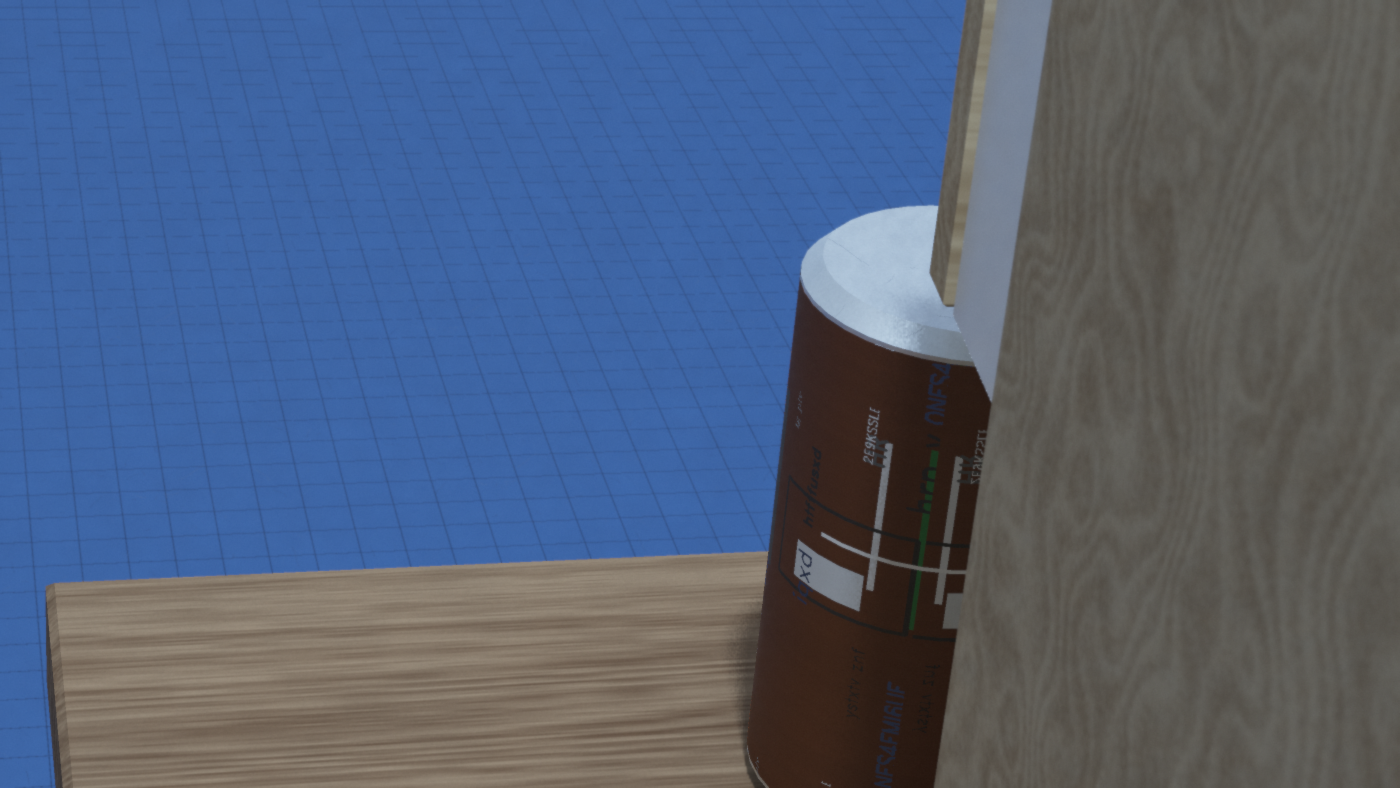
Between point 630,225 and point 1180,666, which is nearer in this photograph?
point 1180,666

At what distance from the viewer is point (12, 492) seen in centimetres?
229.4

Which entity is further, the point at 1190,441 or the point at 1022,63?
the point at 1022,63

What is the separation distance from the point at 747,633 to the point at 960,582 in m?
0.114

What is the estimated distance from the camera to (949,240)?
20.76 inches

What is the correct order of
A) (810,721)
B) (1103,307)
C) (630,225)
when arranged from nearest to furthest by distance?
(1103,307)
(810,721)
(630,225)

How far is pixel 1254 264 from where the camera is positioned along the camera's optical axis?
0.332 m

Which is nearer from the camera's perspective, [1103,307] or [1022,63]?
[1103,307]

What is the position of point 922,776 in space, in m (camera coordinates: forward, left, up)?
(0.639, -0.046, -0.078)

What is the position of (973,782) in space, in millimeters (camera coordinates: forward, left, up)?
(449, -39, -56)

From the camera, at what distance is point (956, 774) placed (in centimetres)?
45.9

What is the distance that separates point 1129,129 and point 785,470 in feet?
0.864

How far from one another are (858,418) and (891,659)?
0.053 meters

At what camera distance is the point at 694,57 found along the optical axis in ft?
10.355

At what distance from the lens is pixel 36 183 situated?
2.761 meters

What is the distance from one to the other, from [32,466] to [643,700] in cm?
170.5

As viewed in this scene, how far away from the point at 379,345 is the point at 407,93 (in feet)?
1.728

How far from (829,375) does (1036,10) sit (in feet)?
0.470

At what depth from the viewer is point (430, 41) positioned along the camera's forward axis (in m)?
3.132

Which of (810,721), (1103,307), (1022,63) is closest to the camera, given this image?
(1103,307)

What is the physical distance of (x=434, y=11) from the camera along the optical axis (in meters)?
3.204

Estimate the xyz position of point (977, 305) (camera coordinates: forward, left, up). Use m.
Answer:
(0.516, -0.046, 0.015)

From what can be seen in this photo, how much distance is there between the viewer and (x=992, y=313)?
0.506 metres
